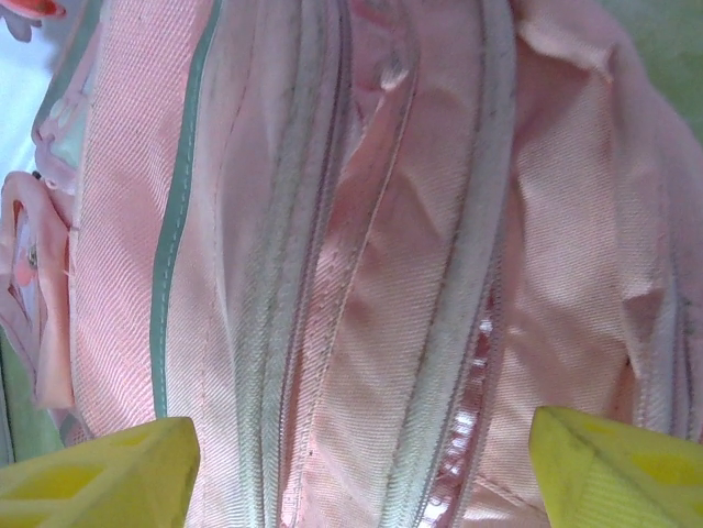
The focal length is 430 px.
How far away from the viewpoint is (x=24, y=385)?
0.46 metres

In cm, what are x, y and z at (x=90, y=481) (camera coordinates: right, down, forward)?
(-4.1, 3.4, 6.6)

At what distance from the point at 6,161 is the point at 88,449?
1.730ft

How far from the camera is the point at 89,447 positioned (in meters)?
0.08

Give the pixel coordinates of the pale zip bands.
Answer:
(276,276)

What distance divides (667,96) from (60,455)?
0.733ft

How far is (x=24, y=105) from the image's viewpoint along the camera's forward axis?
41.6cm

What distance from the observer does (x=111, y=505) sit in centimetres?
6.4

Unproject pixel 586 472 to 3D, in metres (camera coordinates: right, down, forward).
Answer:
(0.039, 0.035, 0.072)

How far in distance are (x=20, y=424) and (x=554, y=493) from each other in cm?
56.3

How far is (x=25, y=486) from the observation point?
0.218ft

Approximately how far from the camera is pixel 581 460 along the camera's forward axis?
2.88 inches

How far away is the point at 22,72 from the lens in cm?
39.1

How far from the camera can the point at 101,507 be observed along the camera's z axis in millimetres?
61
